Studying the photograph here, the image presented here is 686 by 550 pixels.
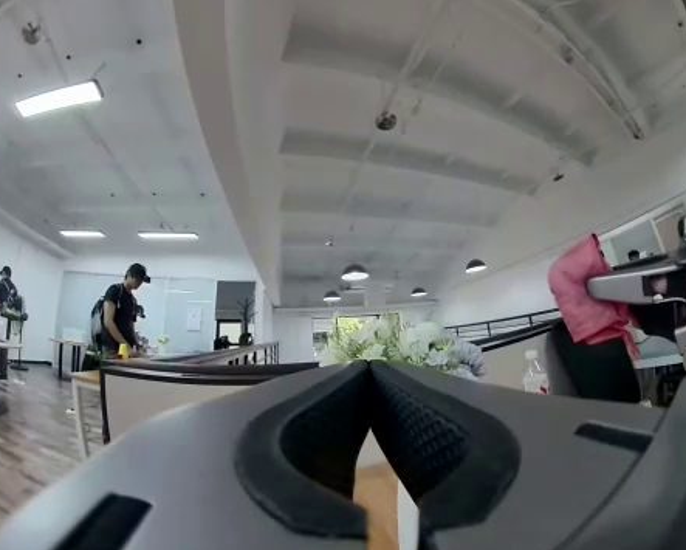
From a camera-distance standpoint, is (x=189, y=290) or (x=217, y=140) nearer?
(x=217, y=140)

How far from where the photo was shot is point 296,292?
6.472 m

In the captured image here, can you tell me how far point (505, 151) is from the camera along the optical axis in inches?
120.25

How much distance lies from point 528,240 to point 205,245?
7.296 metres

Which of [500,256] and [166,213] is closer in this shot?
[166,213]

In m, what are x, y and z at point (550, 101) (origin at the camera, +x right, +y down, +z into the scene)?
(2.774, -2.288, 1.915)

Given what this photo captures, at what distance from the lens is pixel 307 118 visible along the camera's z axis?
2.609 meters

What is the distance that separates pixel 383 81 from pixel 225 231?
14.079ft

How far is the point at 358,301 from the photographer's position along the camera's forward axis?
672.1 cm

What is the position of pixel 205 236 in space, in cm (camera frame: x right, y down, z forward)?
(-298.8, -77.5, 469.4)

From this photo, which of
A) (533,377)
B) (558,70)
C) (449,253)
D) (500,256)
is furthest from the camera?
(449,253)

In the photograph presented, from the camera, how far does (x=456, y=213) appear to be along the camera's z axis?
477.7cm

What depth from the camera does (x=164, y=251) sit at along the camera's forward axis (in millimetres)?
4406

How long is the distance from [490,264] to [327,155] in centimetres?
481.6

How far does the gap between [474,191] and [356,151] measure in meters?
2.673

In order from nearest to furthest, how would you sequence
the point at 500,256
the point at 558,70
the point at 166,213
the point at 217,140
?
the point at 217,140, the point at 558,70, the point at 166,213, the point at 500,256

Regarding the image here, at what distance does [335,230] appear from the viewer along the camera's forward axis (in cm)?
510.5

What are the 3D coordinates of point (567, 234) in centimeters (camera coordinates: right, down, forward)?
(480.8, -74.2, 368.8)

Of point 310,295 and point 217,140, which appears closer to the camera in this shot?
point 217,140

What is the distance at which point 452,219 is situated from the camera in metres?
4.825

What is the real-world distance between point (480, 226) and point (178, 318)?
23.039ft

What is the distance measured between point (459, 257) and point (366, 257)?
8.741ft

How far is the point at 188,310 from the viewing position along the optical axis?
4.306 m
